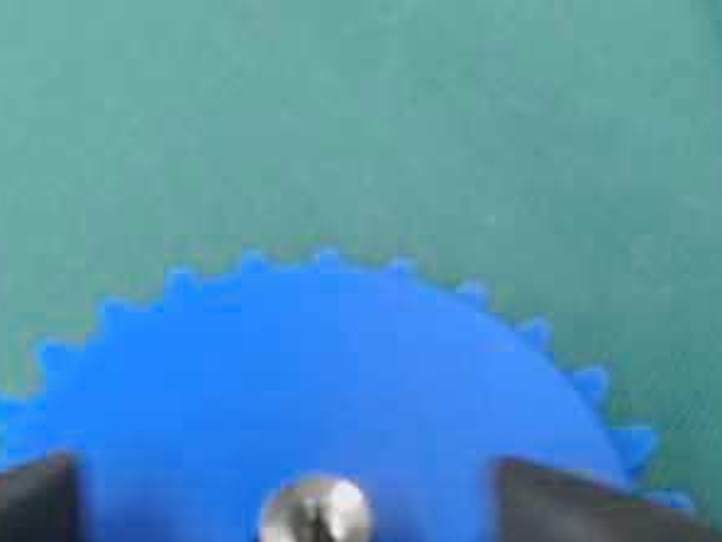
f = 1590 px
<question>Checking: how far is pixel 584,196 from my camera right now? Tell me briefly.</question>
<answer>The z-distance from the camera to pixel 584,196 is 21.8 centimetres.</answer>
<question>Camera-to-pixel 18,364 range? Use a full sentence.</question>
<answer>Seen from the camera, pixel 18,364 lies at a depth of 20.6 centimetres.</answer>
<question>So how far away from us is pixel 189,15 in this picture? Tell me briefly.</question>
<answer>In camera coordinates, pixel 189,15 has a depth of 23.0 centimetres.</answer>
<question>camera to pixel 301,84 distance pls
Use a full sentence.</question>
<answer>The distance from the camera to pixel 301,84 comes out to 22.5 centimetres.</answer>
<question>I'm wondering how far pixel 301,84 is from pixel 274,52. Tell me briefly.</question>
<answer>Pixel 274,52 and pixel 301,84 are 0.6 centimetres apart.</answer>
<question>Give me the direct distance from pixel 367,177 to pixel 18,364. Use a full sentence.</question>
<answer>Taking depth into account, pixel 367,177 and pixel 18,364 are 5.4 centimetres apart.</answer>
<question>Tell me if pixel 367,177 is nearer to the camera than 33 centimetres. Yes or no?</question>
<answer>Yes.</answer>
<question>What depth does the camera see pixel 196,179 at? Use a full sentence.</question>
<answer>From where the picture was taken, pixel 196,179 is about 21.8 centimetres away.</answer>
